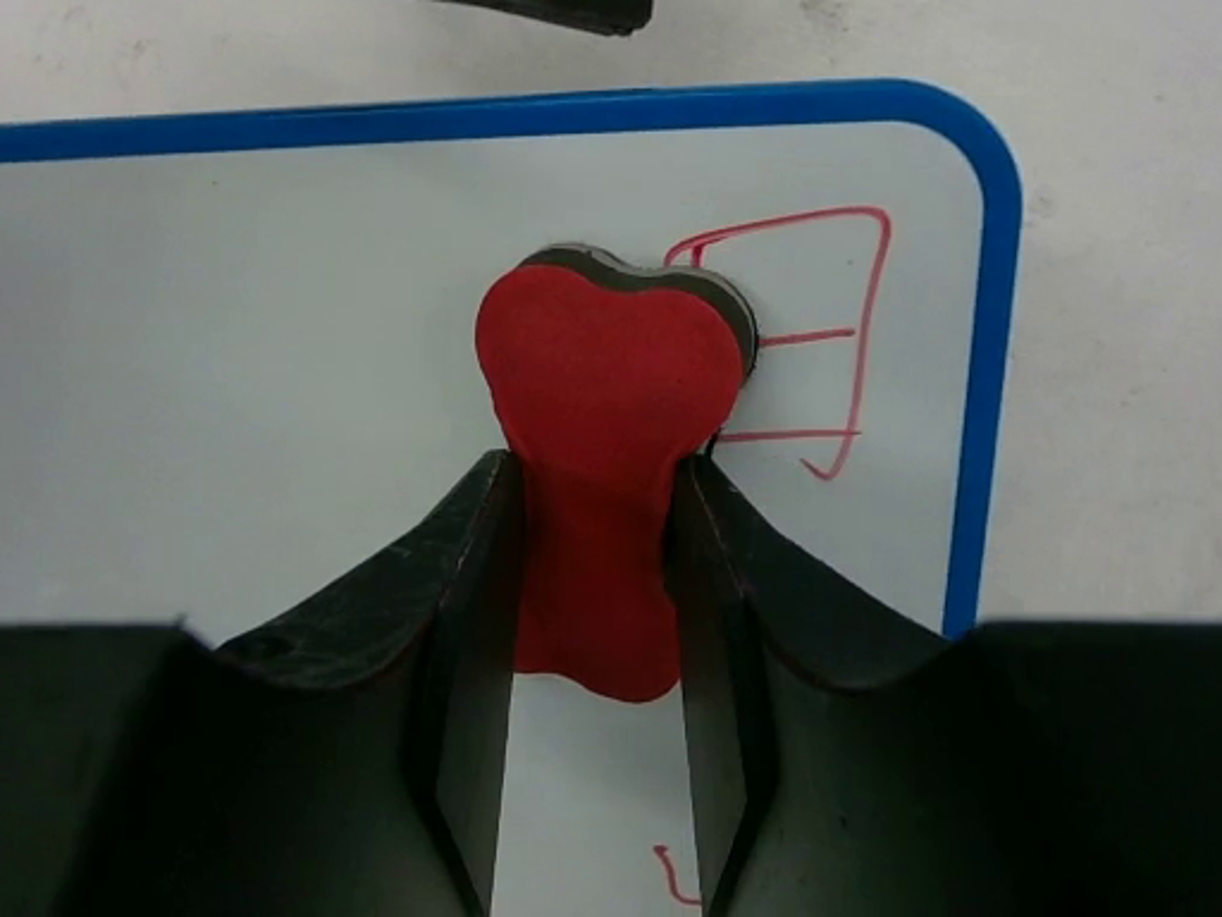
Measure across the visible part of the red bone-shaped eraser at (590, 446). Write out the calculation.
True size ≈ 6.2 cm
Opposite edges: (536, 671), (633, 269)
Apparent size = √((633 − 536)² + (671 − 269)²) = 414 px
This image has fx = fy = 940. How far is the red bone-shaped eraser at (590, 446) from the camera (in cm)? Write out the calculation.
Distance = focal length × true size / apparent size = 940 × 6.2 / 414 = 14.1 cm
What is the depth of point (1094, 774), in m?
0.030
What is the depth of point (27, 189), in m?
0.145
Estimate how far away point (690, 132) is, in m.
0.138
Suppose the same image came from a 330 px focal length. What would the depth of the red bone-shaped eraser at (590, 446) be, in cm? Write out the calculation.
Distance = focal length × true size / apparent size = 330 × 6.2 / 414 = 4.9 cm
